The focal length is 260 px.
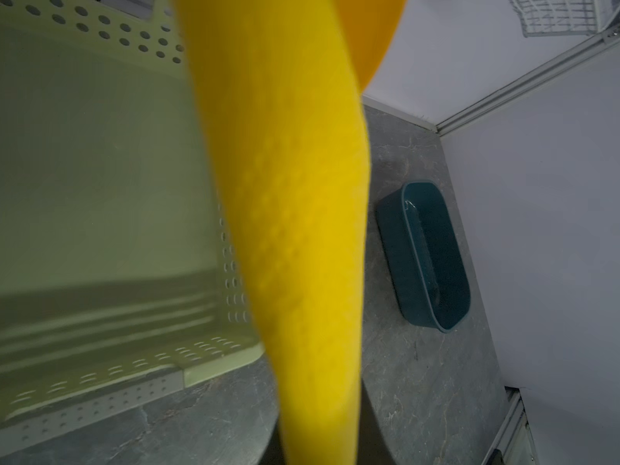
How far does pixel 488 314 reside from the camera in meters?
0.703

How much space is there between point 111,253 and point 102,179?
0.062 m

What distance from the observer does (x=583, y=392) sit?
58.3 cm

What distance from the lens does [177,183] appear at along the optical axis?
0.884 feet

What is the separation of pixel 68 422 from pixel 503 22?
704 mm

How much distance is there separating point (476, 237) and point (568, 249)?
188mm

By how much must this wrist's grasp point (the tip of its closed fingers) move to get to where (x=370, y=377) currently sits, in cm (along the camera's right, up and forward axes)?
(8.6, -14.8, 28.7)

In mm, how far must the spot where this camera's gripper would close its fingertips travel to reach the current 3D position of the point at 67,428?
141

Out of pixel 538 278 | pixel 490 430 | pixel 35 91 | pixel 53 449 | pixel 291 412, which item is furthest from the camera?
pixel 538 278

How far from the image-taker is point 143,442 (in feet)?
0.720

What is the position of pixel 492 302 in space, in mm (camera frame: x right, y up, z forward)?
(497, -177, 694)

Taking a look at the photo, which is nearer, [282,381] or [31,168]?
[282,381]

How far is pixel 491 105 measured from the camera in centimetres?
67.2

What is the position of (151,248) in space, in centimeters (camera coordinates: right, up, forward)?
(-14.4, -1.3, 24.5)

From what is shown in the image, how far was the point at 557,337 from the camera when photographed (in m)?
0.603

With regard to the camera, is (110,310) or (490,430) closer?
(110,310)

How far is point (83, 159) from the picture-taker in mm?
229

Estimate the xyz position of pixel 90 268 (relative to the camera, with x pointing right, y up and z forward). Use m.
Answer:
(-0.175, -0.027, 0.218)

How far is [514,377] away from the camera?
0.677m

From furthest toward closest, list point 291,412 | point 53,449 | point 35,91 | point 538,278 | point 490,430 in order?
1. point 538,278
2. point 490,430
3. point 35,91
4. point 53,449
5. point 291,412

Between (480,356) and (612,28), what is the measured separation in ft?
2.294

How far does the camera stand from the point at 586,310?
564mm

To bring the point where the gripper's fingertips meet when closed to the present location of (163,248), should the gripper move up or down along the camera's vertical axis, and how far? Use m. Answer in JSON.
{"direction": "up", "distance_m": 0.036}

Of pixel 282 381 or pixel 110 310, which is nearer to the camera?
pixel 282 381

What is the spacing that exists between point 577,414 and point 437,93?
0.784m

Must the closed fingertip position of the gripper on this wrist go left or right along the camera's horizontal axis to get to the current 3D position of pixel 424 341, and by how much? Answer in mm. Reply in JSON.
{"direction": "right", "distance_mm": 210}

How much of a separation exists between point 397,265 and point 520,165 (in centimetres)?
48.5
